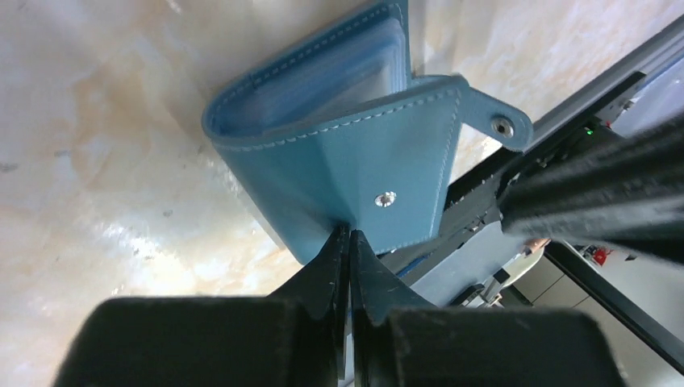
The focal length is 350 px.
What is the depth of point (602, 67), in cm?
29.2
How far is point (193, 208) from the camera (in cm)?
12.7
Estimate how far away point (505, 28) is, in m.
0.17
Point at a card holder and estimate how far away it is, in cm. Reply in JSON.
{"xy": [333, 131], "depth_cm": 9.7}
